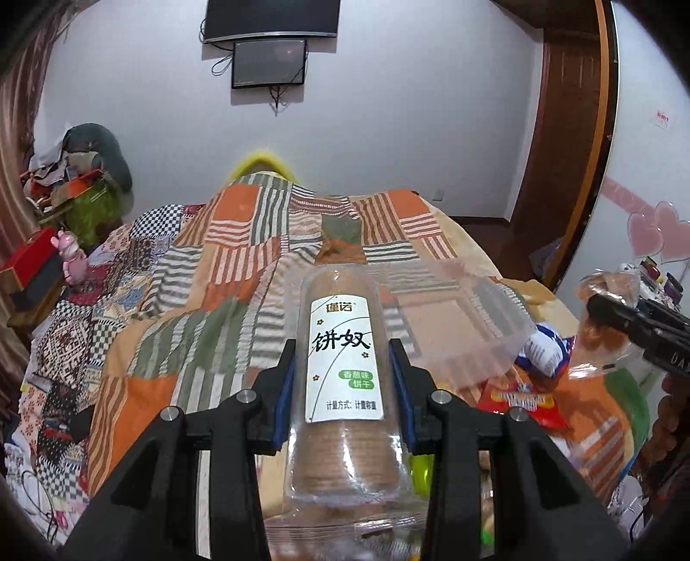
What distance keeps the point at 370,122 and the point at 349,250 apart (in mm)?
1194

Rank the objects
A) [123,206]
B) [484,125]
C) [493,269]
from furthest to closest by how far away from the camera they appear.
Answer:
[484,125] > [123,206] > [493,269]

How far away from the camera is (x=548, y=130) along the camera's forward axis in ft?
4.61

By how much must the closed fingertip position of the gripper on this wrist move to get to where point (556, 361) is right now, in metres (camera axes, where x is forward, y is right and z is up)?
(0.093, 0.243, -0.060)

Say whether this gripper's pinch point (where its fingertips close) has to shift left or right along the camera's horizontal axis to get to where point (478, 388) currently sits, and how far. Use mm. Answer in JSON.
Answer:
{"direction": "right", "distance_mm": 146}

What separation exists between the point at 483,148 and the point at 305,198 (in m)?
1.66

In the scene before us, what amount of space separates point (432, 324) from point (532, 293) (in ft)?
0.80

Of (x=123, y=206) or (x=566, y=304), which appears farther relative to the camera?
(x=123, y=206)

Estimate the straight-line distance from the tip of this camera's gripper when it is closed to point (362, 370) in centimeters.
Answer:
4.2

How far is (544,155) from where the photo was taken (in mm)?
1519

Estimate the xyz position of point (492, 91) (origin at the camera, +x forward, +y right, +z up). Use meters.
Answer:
(1.380, 1.091, 1.399)

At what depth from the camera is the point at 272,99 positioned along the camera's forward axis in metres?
1.19

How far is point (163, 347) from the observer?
0.30m

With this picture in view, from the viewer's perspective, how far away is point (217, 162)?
51.76 inches

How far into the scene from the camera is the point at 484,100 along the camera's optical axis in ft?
4.66

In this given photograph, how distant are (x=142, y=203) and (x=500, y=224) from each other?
2.89 m

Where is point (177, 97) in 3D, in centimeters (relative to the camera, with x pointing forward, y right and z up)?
(98.8, -94.1, 101.2)

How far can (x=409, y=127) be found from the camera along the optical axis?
1.48 m

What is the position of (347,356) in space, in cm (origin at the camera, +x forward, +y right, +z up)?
(9.3, 0.1, -2.7)

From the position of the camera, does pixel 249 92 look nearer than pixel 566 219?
Yes

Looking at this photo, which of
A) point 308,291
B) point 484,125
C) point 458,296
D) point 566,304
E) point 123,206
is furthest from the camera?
point 484,125

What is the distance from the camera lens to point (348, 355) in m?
0.09

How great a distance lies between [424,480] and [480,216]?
2.36 metres

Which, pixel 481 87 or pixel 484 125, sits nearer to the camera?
pixel 481 87

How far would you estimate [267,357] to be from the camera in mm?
291

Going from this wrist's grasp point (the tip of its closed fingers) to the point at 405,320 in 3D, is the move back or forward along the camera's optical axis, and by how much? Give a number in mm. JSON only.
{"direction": "forward", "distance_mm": 217}

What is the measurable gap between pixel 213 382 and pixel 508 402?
11.60 inches
